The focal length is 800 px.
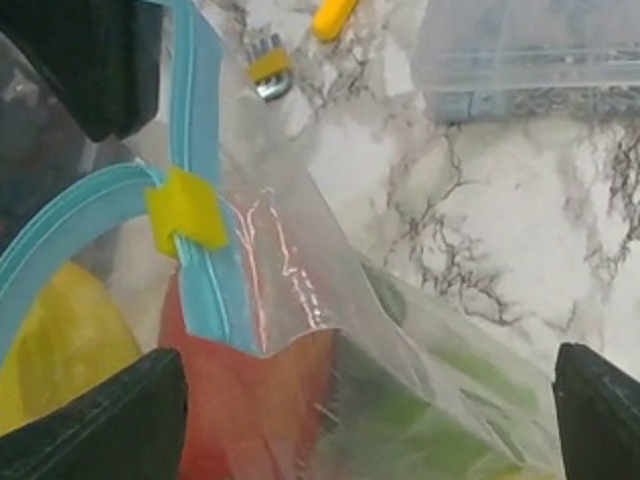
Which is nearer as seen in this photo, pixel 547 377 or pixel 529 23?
pixel 547 377

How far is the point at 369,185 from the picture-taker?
1.507ft

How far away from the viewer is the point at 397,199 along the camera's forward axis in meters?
0.446

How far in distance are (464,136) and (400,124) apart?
0.145 ft

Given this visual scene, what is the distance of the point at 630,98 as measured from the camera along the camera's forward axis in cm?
41.4

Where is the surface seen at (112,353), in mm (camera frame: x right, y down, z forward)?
(-59, 32, 233)

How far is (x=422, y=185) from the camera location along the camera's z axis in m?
0.446

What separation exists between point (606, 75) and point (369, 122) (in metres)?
0.145

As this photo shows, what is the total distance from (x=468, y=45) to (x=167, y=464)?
1.203 ft

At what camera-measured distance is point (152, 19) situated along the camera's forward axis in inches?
7.31

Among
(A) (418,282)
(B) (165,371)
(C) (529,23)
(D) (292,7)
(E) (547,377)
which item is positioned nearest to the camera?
(B) (165,371)

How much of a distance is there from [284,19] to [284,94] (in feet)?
0.269

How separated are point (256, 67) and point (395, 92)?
0.350 ft

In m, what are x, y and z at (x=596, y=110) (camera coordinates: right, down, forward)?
(0.153, -0.072, 0.430)

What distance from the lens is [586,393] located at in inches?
4.68

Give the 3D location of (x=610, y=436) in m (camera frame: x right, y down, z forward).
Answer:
(0.040, 0.027, 0.104)

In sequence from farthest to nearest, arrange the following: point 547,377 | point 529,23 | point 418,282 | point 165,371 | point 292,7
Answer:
1. point 292,7
2. point 529,23
3. point 418,282
4. point 547,377
5. point 165,371

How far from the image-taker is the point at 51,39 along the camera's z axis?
0.609 feet

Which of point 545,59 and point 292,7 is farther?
point 292,7

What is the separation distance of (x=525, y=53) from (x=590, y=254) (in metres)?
0.126

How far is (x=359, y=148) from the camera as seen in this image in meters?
0.480

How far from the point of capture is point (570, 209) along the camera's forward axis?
0.404 m
